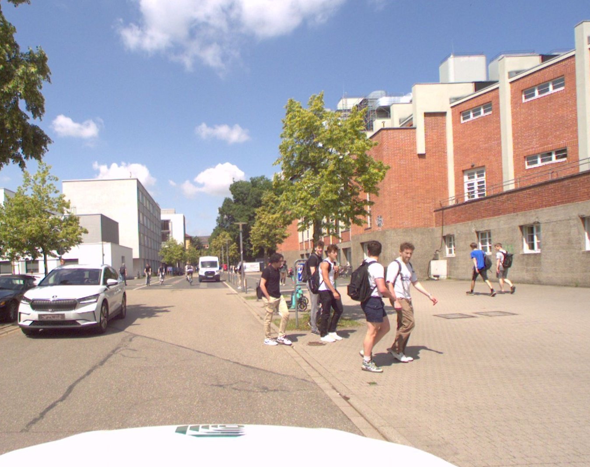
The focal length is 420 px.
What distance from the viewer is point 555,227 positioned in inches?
752

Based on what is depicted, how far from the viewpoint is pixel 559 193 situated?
62.1ft

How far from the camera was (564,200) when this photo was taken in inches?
736

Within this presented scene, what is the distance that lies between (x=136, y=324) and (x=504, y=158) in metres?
21.9

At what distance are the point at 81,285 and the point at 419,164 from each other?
22471mm

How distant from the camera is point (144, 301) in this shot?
57.5 feet

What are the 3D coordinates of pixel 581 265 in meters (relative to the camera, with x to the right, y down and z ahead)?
(9.92, 1.24, 17.93)

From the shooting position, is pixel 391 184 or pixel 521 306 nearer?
pixel 521 306

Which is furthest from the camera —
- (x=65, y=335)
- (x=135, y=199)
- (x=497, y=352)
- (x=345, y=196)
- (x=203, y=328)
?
(x=135, y=199)

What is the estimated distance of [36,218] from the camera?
27.9 metres

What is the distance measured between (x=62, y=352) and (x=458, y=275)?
22.3 meters

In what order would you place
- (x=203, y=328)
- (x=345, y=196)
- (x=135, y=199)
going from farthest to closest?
(x=135, y=199) → (x=345, y=196) → (x=203, y=328)

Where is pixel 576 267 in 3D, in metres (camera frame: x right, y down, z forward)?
(9.88, 1.31, 18.13)

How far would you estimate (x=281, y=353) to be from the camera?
717cm

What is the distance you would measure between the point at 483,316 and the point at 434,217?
1711 centimetres

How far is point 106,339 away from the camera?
828 cm

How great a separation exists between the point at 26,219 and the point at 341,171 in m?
25.7

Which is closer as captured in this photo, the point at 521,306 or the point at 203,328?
the point at 203,328

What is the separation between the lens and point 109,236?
51.6m

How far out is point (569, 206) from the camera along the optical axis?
1843cm

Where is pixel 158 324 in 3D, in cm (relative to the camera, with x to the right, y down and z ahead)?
(-363, 236, 1049)

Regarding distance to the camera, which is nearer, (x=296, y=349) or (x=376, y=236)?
(x=296, y=349)

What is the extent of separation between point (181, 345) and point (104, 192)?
63.8 m
